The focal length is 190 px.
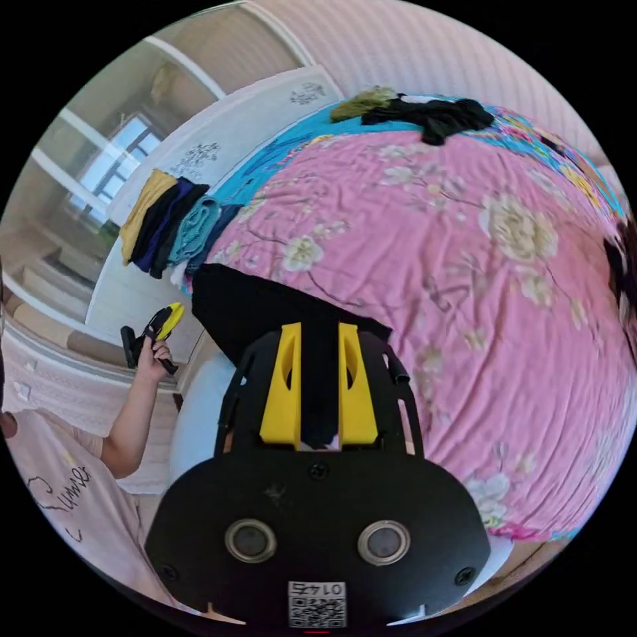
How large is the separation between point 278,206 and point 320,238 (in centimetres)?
24.0

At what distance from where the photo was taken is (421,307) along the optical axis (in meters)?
0.24

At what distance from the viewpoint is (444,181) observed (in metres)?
0.29

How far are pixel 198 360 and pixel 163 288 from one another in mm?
666

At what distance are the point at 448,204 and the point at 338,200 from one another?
24.4 cm

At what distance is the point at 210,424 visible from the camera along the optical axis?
11.69 inches

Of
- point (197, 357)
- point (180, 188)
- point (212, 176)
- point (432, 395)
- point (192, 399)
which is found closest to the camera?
point (432, 395)

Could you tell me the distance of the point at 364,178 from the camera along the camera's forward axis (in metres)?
0.38

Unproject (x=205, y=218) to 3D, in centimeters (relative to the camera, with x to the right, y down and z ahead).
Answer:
(-38.2, -35.1, 48.7)

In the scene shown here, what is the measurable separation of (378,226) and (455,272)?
0.17 m

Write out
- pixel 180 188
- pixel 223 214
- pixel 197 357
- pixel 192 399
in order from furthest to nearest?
1. pixel 197 357
2. pixel 223 214
3. pixel 180 188
4. pixel 192 399

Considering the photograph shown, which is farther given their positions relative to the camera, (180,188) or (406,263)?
(180,188)

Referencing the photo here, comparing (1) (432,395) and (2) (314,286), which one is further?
(2) (314,286)

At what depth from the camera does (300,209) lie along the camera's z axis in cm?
41.6

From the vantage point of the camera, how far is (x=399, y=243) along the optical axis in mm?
287

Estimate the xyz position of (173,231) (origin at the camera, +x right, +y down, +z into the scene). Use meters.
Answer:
(-0.475, -0.300, 0.443)

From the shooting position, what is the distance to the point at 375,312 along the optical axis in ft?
0.87

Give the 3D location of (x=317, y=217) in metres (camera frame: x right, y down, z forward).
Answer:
(-0.009, -0.243, 0.380)

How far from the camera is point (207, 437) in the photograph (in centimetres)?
28.0

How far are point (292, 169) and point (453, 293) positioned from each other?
710 millimetres

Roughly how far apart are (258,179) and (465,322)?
0.96 metres

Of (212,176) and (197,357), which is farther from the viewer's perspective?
(197,357)

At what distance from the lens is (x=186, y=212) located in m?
0.44
